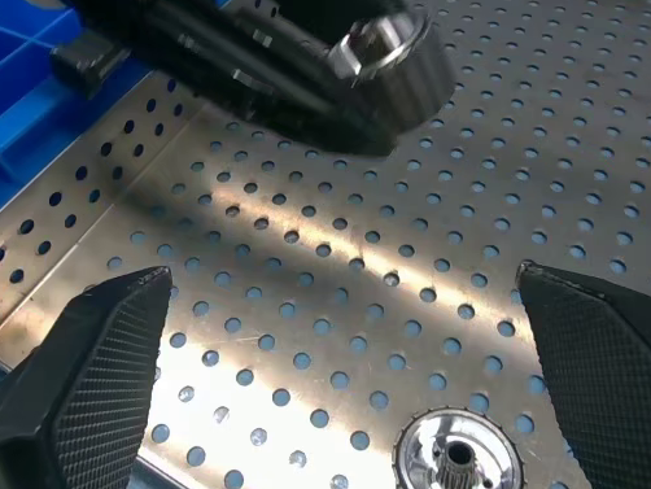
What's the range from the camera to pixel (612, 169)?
Approximately 25.1 cm.
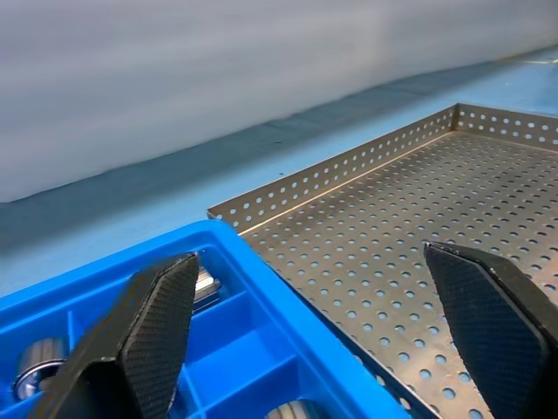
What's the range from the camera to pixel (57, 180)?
Approximately 46.1 cm.
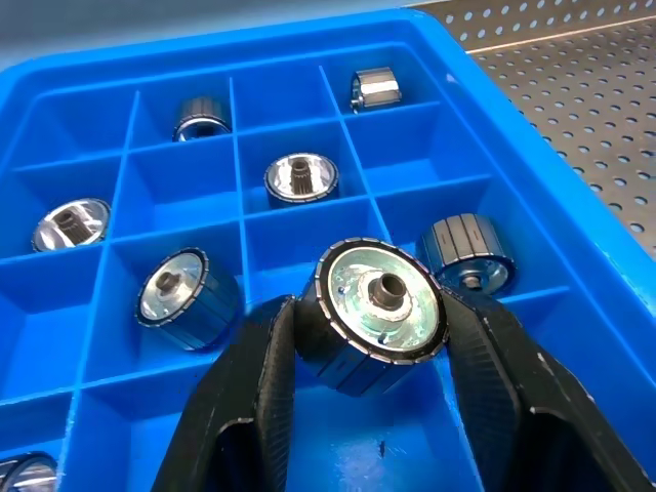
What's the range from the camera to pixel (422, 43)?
Approximately 20.8 cm.
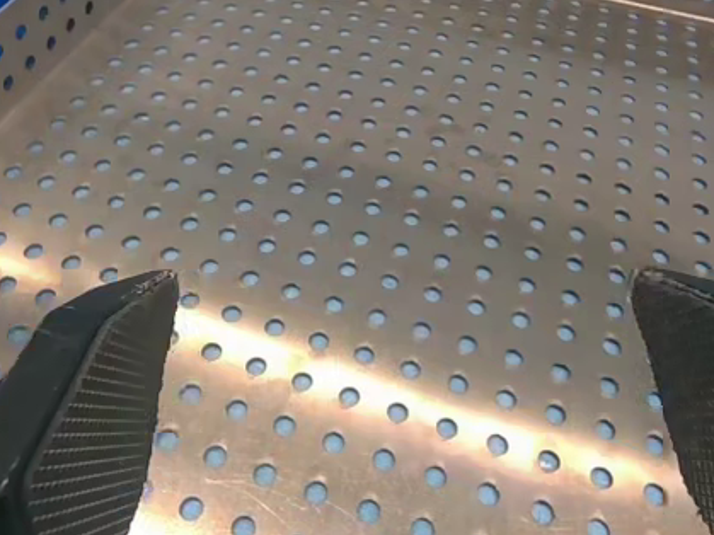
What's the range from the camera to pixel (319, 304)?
Approximately 25.2 cm.
